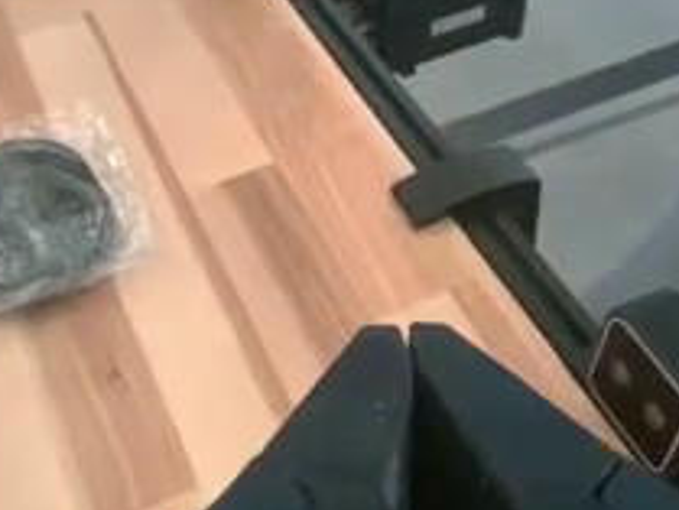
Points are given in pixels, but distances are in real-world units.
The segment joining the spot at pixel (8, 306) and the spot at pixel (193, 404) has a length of 4 inches.
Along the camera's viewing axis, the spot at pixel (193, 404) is 16 inches out.
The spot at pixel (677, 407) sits 13 inches from the camera.
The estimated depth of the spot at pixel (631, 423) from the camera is 14 inches.
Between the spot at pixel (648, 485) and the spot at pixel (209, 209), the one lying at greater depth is the spot at pixel (209, 209).
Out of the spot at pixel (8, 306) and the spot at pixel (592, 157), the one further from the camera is the spot at pixel (592, 157).
